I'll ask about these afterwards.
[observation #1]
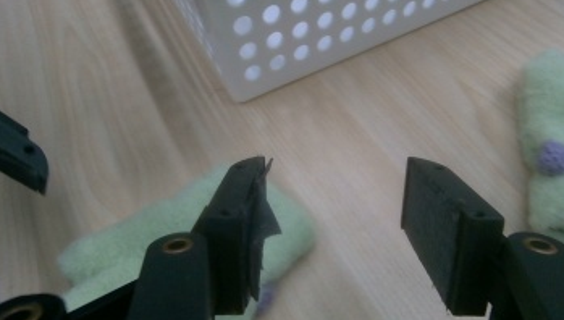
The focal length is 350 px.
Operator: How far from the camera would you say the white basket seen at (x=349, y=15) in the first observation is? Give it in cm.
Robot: Roughly 19.0 centimetres
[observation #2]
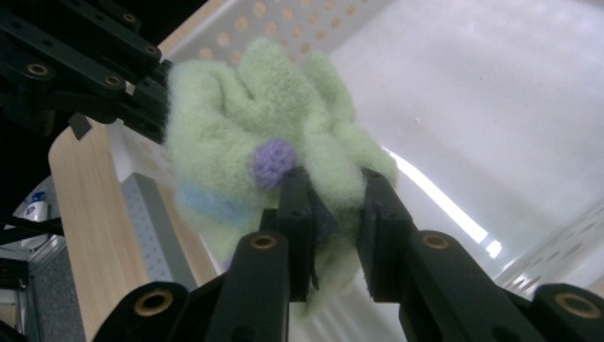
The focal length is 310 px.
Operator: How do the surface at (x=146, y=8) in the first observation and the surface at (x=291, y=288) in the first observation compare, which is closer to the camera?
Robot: The surface at (x=291, y=288) in the first observation
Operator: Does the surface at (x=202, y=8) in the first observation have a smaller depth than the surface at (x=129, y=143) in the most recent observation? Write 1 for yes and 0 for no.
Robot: 1
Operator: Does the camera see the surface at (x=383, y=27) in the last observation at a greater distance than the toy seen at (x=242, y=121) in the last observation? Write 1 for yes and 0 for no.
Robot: 1
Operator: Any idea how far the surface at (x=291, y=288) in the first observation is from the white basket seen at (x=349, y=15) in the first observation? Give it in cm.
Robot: Roughly 14.4 centimetres
